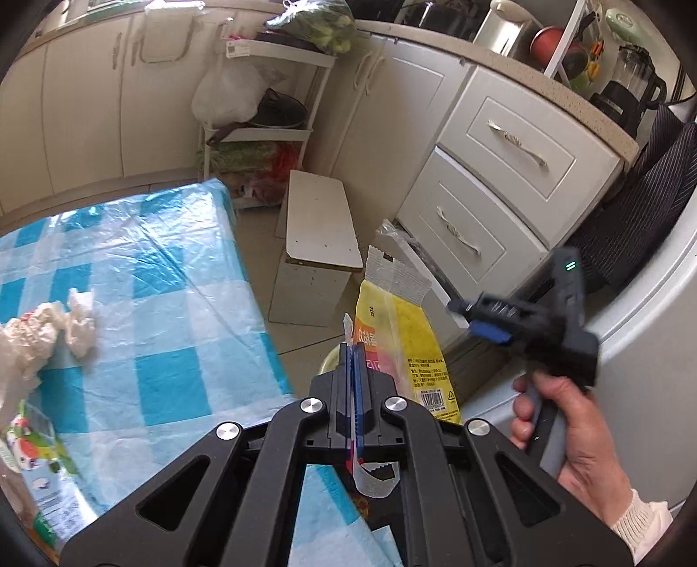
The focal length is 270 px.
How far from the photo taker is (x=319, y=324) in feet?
2.438

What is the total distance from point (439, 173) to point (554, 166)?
0.852 ft

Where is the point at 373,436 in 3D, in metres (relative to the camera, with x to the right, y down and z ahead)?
(0.008, 0.045, 0.070)

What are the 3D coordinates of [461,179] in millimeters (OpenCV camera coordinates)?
(234, -211, 484)

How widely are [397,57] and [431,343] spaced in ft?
2.366

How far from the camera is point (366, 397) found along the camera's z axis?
85 mm

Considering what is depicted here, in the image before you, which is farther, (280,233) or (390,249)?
(280,233)

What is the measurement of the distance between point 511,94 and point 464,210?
0.869 ft

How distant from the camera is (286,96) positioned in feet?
2.572

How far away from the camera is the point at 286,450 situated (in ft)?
0.191

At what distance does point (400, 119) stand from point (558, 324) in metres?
0.607

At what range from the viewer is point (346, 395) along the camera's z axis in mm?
87

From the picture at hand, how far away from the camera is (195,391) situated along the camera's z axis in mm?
163

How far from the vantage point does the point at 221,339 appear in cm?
19.6

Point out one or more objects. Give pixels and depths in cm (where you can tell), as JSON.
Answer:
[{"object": "printed packet", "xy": [39, 458]}, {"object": "yellow snack wrapper", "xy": [404, 332], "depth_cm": 16.9}]

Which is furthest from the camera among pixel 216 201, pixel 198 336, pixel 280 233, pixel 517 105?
pixel 280 233

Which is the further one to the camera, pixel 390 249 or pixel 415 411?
pixel 390 249

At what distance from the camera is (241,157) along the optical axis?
76.1 centimetres
